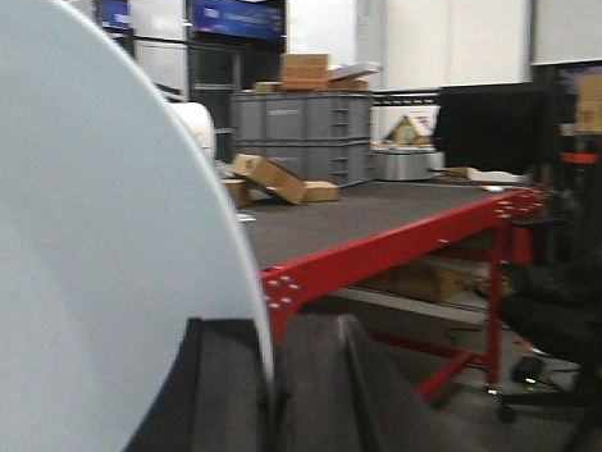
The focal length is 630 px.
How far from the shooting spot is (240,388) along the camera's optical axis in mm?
93

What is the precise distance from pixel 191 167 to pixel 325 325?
0.040 m

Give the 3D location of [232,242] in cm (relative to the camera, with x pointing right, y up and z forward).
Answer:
(-1.3, -0.3, 11.7)

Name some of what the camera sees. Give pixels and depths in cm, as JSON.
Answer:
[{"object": "plate", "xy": [24, 261], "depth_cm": 14.9}]

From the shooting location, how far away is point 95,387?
0.145m

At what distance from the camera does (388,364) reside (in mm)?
100

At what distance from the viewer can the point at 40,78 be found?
0.135 meters

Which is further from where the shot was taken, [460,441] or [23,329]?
[23,329]

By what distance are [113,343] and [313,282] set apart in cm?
102.1

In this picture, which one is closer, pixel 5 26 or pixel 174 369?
pixel 174 369

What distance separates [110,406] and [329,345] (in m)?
0.066

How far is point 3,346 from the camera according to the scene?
0.502ft

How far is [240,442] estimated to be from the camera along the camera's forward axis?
83 mm

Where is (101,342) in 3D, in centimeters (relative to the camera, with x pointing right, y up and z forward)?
(-4.5, -2.6, 14.3)

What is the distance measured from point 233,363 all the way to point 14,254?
0.078 meters

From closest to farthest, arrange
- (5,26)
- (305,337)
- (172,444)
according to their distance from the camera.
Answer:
(172,444)
(305,337)
(5,26)

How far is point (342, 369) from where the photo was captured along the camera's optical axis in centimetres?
9.9

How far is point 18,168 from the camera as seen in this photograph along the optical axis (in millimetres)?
145
